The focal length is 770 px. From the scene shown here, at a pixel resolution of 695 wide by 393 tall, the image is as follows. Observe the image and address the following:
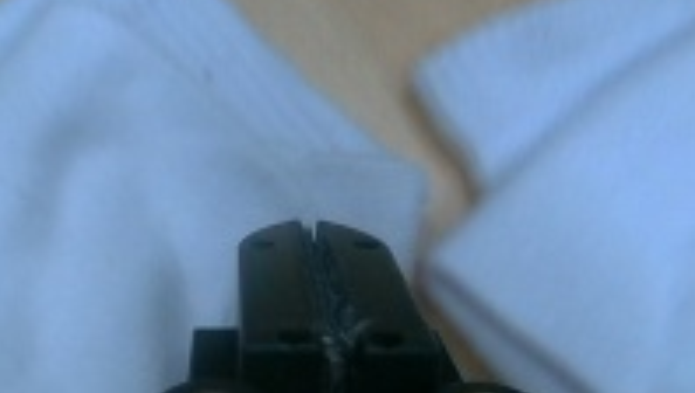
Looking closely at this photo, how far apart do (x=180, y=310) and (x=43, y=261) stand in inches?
0.82

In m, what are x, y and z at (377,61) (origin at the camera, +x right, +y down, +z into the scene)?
(0.005, -0.028, 0.163)

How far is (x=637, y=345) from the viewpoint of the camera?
4.97 inches

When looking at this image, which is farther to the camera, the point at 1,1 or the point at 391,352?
the point at 1,1

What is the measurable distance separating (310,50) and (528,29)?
1.66 inches

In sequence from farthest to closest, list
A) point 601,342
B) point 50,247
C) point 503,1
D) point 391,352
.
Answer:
point 503,1, point 601,342, point 50,247, point 391,352

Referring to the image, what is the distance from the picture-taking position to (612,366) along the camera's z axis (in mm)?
124

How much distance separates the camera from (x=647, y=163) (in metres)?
0.143

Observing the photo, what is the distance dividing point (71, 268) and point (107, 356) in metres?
0.015

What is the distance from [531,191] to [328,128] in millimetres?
39

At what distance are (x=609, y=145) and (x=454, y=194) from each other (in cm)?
2.8

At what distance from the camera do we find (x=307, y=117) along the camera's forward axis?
150 mm

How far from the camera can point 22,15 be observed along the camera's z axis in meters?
0.147

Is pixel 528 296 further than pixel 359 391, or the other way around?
pixel 528 296

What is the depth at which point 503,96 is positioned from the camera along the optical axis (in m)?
0.152

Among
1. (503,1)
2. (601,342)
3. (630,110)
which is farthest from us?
(503,1)

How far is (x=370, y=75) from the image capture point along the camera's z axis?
0.527ft

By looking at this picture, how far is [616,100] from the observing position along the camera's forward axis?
5.87 inches

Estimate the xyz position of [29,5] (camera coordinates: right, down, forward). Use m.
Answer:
(-0.064, -0.039, 0.150)

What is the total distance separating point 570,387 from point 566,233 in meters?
0.026

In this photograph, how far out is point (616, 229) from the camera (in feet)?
0.445

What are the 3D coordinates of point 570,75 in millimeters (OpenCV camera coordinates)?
(41, -22, 154)
